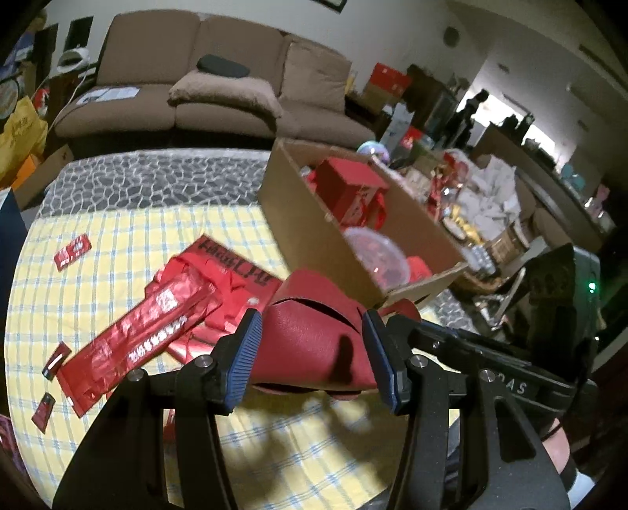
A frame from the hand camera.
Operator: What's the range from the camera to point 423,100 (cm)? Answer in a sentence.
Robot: Looking through the camera, point 423,100 is about 196.4 cm away.
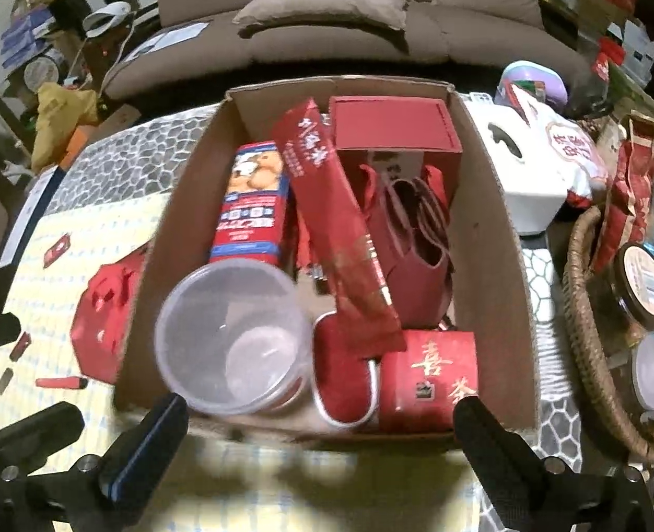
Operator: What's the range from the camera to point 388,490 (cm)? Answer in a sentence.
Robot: Looking through the camera, point 388,490 is about 23.2 cm away.
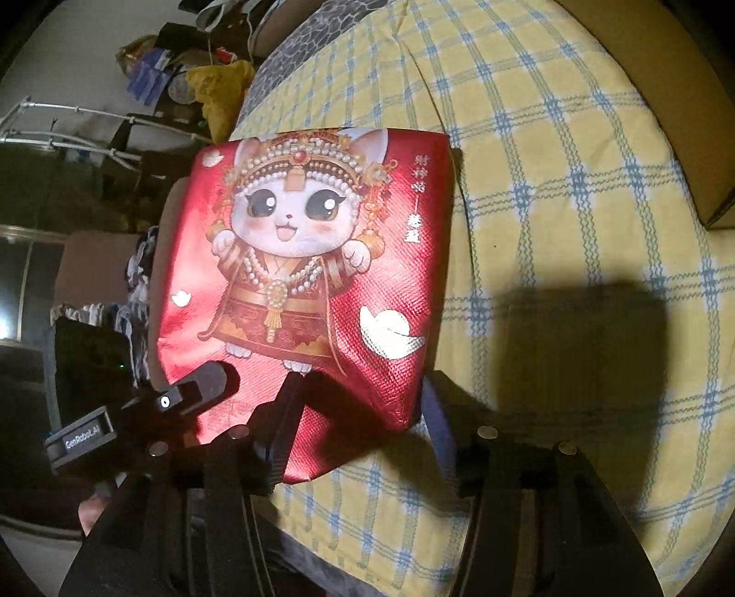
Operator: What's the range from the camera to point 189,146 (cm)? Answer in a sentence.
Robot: Looking through the camera, point 189,146 is about 124.1 cm away.
